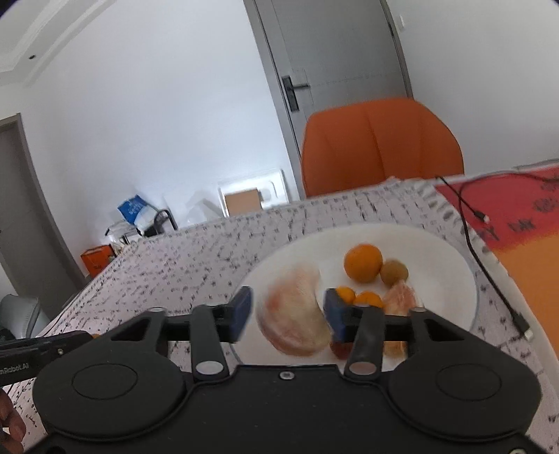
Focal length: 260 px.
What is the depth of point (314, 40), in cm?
128.2
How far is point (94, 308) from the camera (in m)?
0.332
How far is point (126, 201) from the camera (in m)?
1.732
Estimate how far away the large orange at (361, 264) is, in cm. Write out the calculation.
Physical span: about 3.7 cm
Edges: (354, 280), (371, 244)
Span in pixels = sqrt((371 - 354)^2 + (280 - 244)^2) = 40 px
Depth = focal length * physical span / span in pixels = 260 * 3.7 / 40 = 24.1 cm
